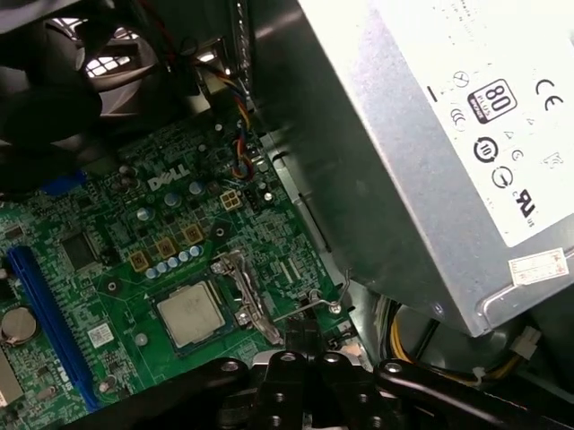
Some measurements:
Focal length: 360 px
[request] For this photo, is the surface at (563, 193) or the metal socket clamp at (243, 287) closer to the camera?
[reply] The surface at (563, 193).
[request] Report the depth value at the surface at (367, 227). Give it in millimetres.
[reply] 134 millimetres.
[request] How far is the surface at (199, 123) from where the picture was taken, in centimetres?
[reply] 23.1 centimetres.
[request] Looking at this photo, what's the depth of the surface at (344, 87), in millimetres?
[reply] 92 millimetres.
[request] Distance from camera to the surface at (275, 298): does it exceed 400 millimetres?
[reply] No.
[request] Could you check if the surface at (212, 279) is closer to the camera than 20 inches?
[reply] Yes.
